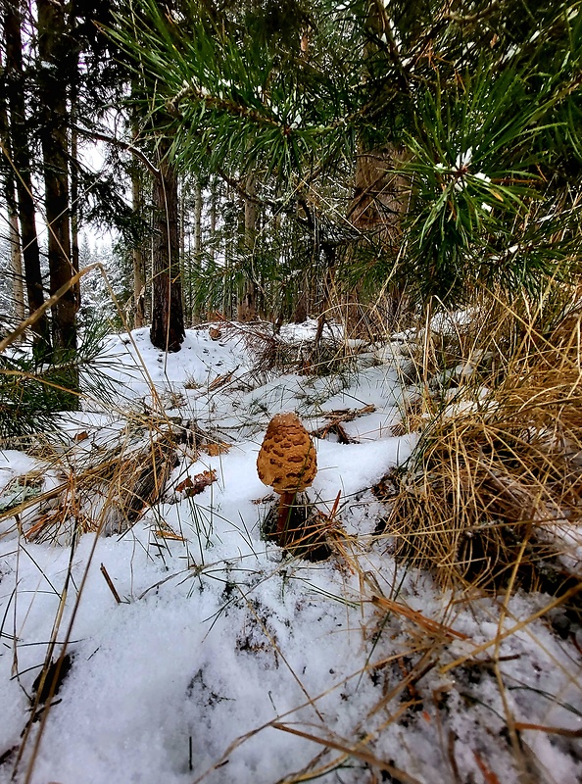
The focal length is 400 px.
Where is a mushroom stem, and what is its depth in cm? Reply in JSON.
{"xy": [284, 516], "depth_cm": 34.3}
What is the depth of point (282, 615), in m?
0.284
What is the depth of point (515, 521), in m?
0.271
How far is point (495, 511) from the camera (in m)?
0.290
